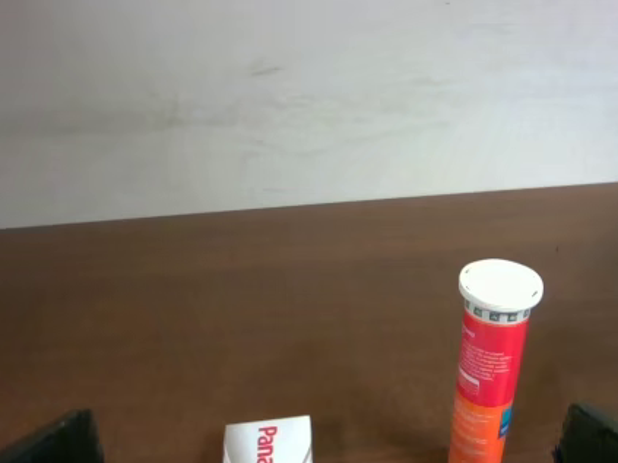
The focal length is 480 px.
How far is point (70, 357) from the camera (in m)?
0.385
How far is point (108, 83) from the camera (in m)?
0.538
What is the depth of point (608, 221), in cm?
53.8
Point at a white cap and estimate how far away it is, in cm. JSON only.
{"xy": [500, 285], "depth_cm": 20.0}
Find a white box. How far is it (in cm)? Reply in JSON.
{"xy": [266, 446], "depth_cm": 26.2}
